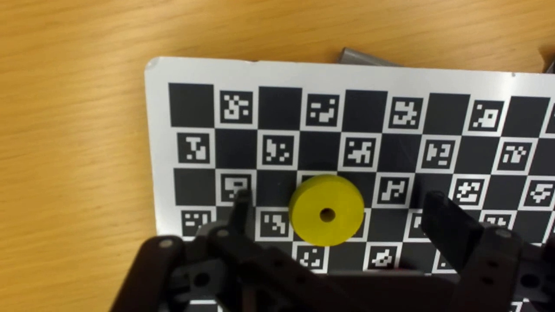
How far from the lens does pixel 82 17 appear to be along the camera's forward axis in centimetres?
15.2

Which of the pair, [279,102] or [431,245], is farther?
[431,245]

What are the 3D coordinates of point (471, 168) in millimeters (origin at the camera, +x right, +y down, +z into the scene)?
(97, 5, 161)

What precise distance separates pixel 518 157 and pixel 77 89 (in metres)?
0.224

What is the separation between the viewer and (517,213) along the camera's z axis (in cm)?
17.1

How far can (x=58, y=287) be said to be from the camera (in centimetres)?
18.2

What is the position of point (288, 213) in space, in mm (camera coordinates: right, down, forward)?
(5, 27, 156)

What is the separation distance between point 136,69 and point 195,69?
1.53 inches

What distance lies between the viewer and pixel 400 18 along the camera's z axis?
16.0 cm

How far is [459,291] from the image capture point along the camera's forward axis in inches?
3.08

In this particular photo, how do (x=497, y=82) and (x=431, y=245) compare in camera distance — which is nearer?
(x=497, y=82)

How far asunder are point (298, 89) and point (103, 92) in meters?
0.098

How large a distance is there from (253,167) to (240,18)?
0.240 feet

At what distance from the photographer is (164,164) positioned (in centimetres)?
15.2

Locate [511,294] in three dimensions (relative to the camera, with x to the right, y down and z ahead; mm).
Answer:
(59, 35, 81)

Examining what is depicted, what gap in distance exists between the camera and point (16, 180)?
0.548ft

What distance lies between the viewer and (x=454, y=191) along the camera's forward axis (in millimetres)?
165

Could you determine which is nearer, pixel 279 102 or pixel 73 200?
pixel 279 102

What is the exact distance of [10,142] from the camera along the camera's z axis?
162 mm

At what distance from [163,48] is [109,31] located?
0.026m

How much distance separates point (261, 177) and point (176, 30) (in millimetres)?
83
